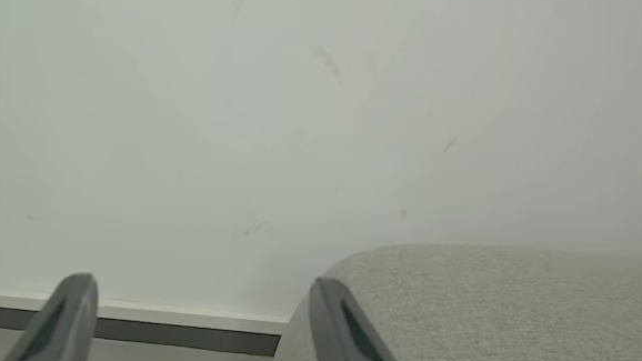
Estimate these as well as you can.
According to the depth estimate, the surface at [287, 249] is 73cm from the camera.
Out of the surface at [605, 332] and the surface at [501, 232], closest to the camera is the surface at [605, 332].
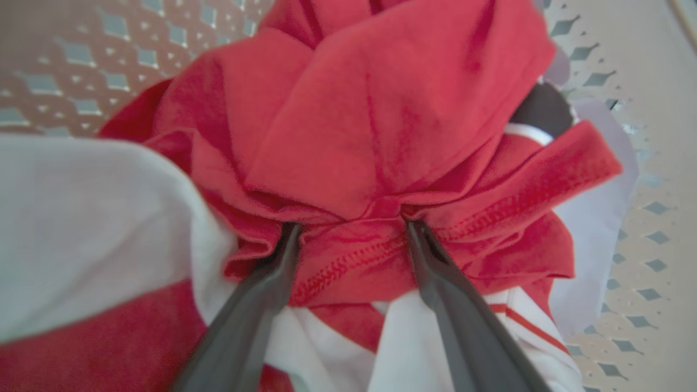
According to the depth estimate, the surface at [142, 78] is 10cm from the camera.
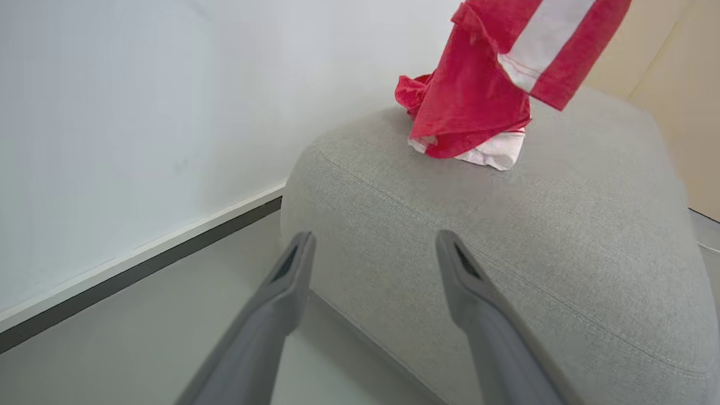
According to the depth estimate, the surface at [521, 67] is 25cm from the camera.
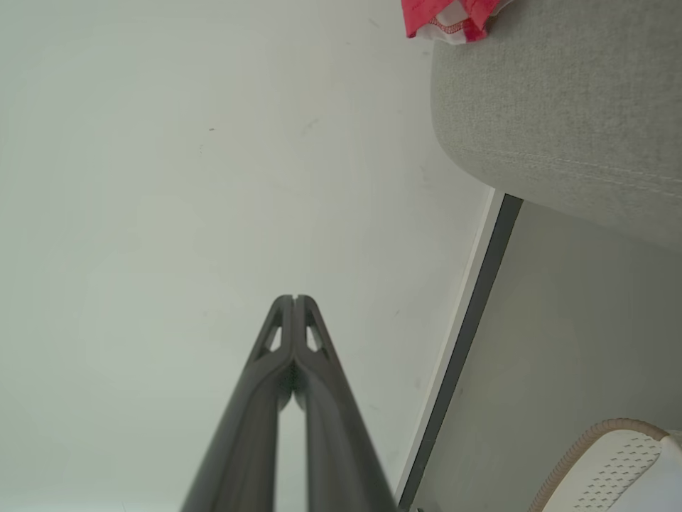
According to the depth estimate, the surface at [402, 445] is 90cm from the camera.
